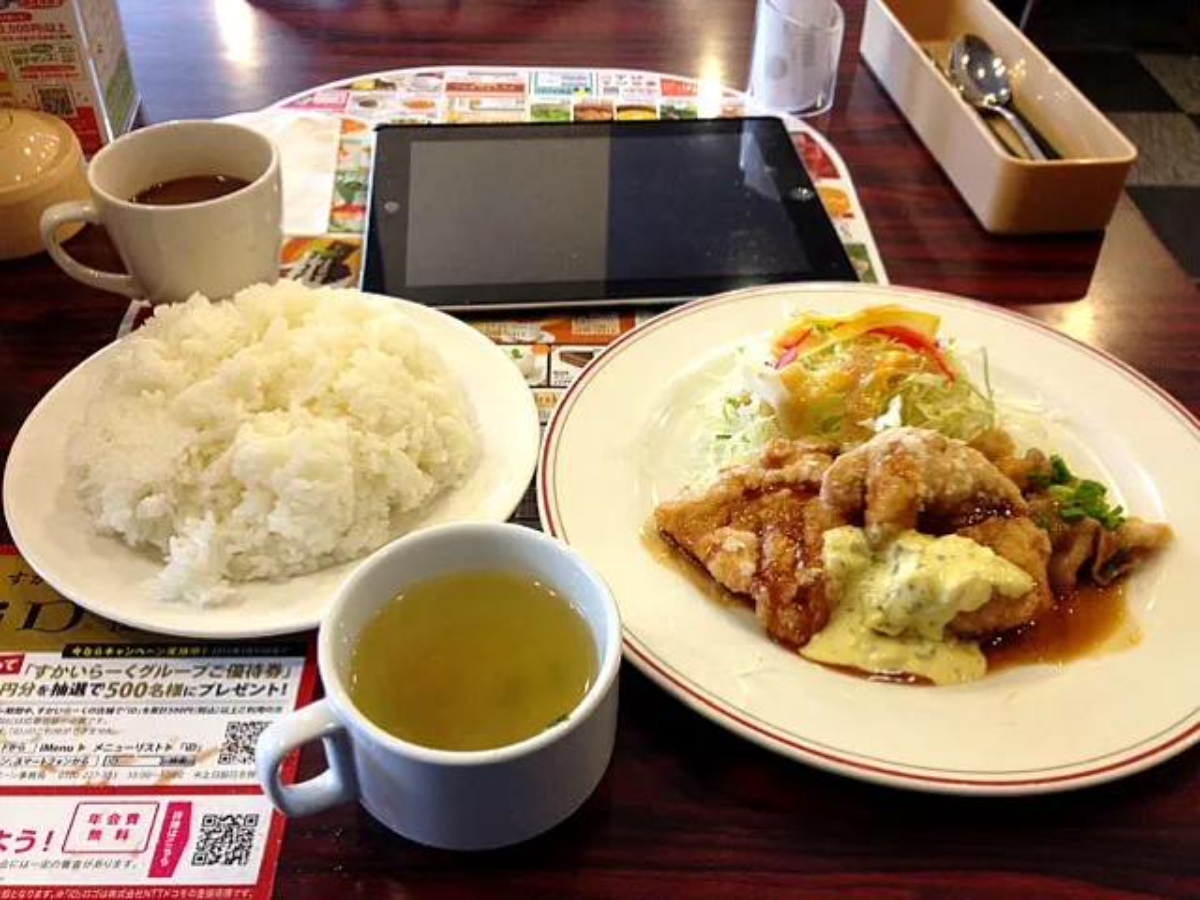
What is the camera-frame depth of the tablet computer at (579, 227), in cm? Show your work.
Edge pixels: (364, 233), (834, 224)
Physical span across the line of sight ≈ 24.6 cm
Span in pixels = √((834 - 364)² + (233 - 224)²) = 470 px
Focal length ≈ 1080 px
Distance = focal length × physical span / span in pixels = 1080 × 24.6 / 470 = 56.5 cm
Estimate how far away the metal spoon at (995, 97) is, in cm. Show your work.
Edge pixels: (958, 36), (1037, 160)
Physical span across the line of sight ≈ 8.7 cm
Span in pixels = √((1037 - 958)² + (160 - 36)²) = 147 px
Distance = focal length × physical span / span in pixels = 1080 × 8.7 / 147 = 63.9 cm
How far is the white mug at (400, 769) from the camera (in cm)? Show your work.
Edge pixels: (258, 737), (615, 737)
Physical span across the line of sight ≈ 9.4 cm
Span in pixels = 615 - 258 = 357 px
Distance = focal length × physical span / span in pixels = 1080 × 9.4 / 357 = 28.4 cm
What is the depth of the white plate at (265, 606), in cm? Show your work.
Edge pixels: (3, 516), (541, 435)
Physical span across the line of sight ≈ 19.4 cm
Span in pixels = √((541 - 3)² + (516 - 435)²) = 544 px
Distance = focal length × physical span / span in pixels = 1080 × 19.4 / 544 = 38.5 cm
